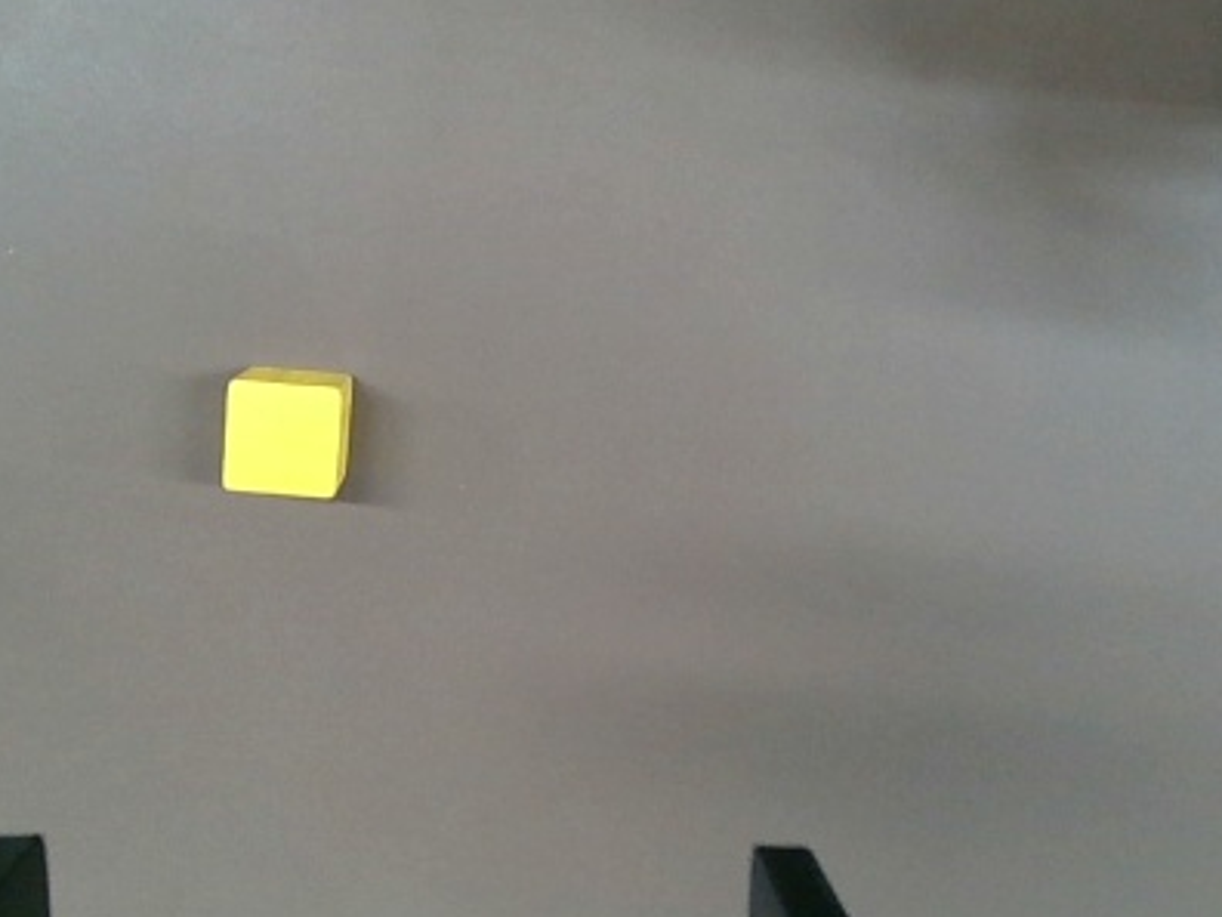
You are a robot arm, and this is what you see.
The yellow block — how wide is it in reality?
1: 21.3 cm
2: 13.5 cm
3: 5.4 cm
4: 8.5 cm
3
